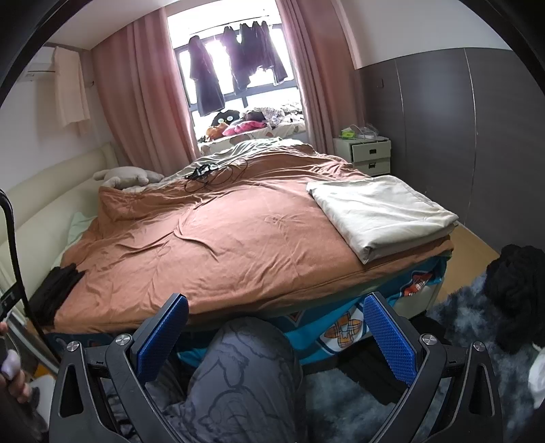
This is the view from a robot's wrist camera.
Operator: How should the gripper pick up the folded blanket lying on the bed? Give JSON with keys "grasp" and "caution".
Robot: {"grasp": "pinch several layers together at a folded edge", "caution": "lift slowly so it doesn't unfold or drag the sheet along"}
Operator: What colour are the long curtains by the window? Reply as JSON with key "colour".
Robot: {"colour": "pink"}
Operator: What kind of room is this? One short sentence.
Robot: It's a bedroom.
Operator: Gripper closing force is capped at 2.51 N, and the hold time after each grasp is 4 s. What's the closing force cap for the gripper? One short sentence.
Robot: The closing force is capped at 2.51 N.
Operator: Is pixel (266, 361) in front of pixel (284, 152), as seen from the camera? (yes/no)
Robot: yes
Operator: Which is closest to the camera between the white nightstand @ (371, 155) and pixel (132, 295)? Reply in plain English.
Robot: Between the white nightstand @ (371, 155) and pixel (132, 295), the one that comes first in depth is pixel (132, 295).
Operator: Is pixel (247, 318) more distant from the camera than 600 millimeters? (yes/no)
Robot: no
